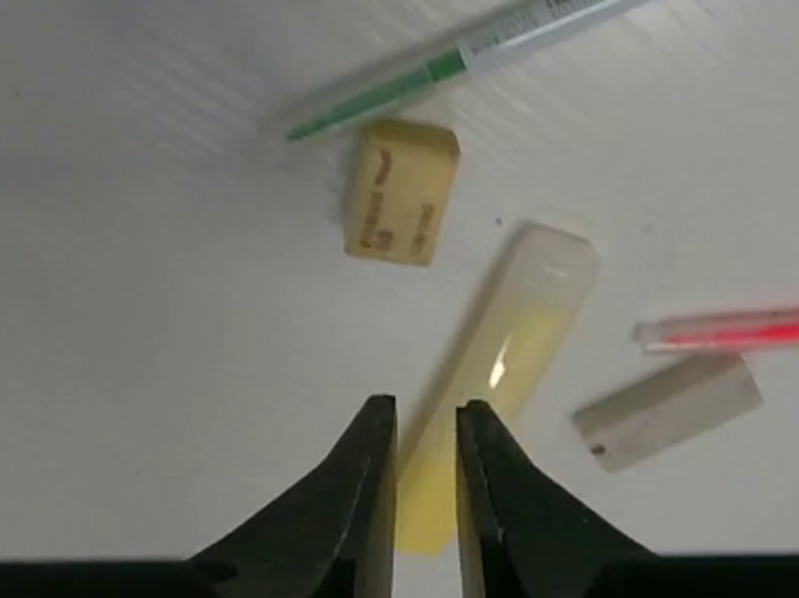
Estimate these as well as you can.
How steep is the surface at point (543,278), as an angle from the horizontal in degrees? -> 4
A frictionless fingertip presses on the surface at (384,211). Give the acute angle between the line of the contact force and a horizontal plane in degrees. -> 87
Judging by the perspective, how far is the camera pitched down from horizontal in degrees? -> 53
